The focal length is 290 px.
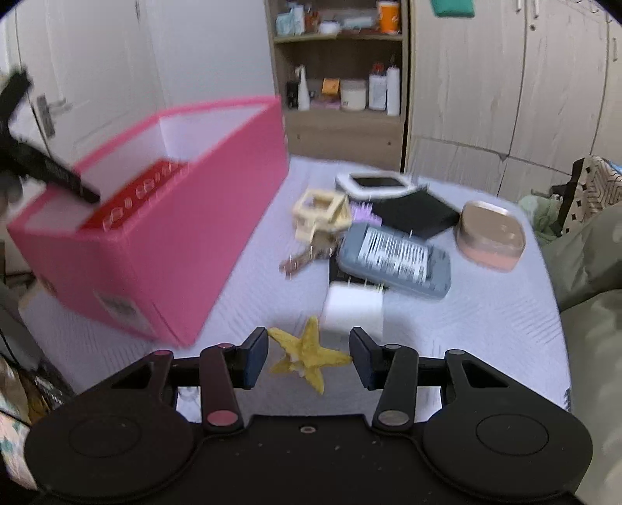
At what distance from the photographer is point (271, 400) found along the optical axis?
172 millimetres

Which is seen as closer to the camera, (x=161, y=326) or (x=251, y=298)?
(x=161, y=326)

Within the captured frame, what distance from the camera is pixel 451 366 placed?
78 mm

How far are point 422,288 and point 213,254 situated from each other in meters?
0.165

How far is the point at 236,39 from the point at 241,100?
1.192 m

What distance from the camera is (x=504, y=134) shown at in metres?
0.743

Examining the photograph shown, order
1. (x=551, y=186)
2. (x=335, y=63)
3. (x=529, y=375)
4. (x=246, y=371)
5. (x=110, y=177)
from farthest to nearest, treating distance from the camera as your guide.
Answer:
1. (x=335, y=63)
2. (x=551, y=186)
3. (x=110, y=177)
4. (x=529, y=375)
5. (x=246, y=371)

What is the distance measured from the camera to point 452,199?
1.072 ft

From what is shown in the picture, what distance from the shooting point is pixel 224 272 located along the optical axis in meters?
0.241

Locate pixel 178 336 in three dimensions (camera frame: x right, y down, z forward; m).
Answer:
(-0.089, 0.046, 0.185)

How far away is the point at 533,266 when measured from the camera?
0.788ft

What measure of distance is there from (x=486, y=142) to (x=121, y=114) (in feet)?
5.317

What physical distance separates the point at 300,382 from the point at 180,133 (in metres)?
0.379

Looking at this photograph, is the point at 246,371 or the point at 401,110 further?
the point at 401,110

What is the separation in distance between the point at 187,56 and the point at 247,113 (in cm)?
136.9

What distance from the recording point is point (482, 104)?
0.710m

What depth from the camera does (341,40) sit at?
0.929 meters

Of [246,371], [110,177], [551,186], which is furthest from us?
[551,186]

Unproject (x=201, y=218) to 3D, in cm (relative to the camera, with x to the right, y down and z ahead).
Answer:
(-7.3, -3.6, 19.3)

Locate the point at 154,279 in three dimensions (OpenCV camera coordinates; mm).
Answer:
(-88, 6, 153)

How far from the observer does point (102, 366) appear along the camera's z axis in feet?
0.616

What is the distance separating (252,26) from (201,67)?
0.369 m

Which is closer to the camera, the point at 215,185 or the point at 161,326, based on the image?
the point at 161,326
